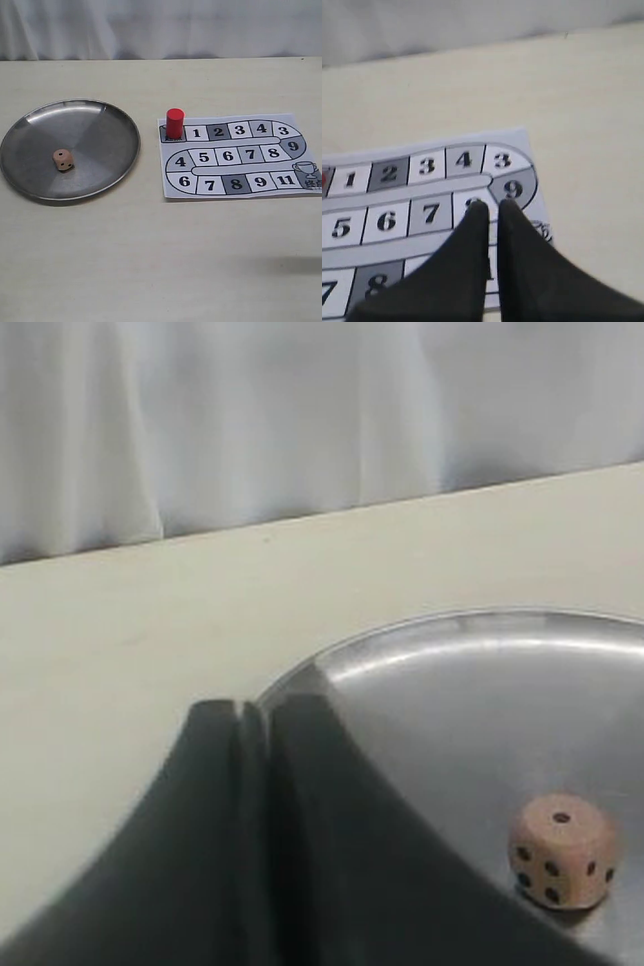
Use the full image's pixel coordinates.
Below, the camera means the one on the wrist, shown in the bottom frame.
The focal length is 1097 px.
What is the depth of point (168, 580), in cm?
64.5
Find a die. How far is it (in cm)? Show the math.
Location: (564, 855)
Opposite edges: (563, 794), (563, 911)
Size in the image = 911 - 794 = 117 px
Real size ≈ 3.8 cm
Depth = focal length × real size / size in the image = 1097 × 3.8 / 117 = 35.6 cm
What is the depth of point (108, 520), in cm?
69.0
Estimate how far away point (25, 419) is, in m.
0.647
